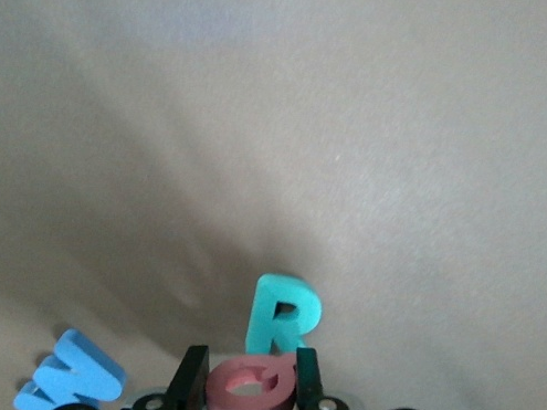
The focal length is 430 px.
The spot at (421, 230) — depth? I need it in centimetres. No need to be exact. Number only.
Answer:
16
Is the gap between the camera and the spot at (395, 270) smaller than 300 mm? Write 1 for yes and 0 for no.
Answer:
1
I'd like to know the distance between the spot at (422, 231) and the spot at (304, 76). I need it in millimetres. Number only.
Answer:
72
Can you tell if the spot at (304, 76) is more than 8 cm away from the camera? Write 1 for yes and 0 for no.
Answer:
1
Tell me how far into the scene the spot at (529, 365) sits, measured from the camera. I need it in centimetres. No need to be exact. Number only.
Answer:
18
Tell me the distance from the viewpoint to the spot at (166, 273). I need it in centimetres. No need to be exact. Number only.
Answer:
16
